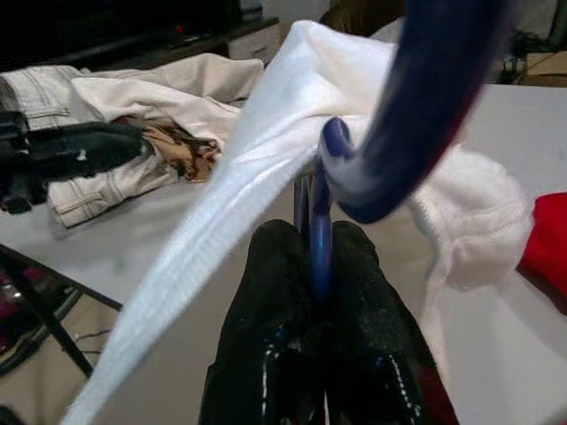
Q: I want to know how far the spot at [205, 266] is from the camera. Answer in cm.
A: 7
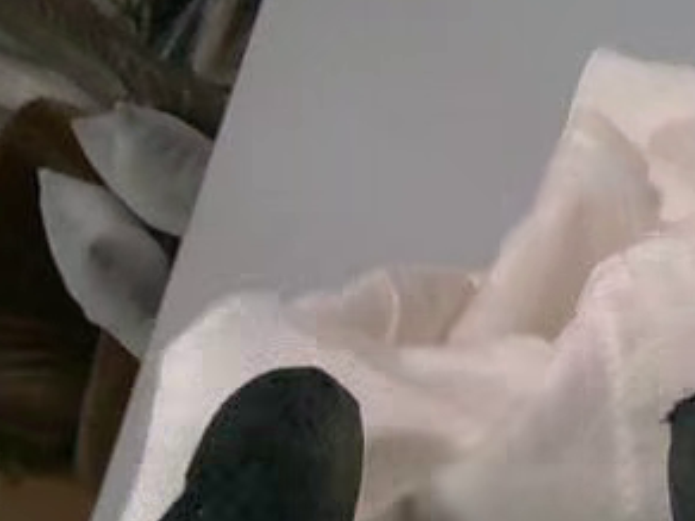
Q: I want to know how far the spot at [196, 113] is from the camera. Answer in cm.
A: 125
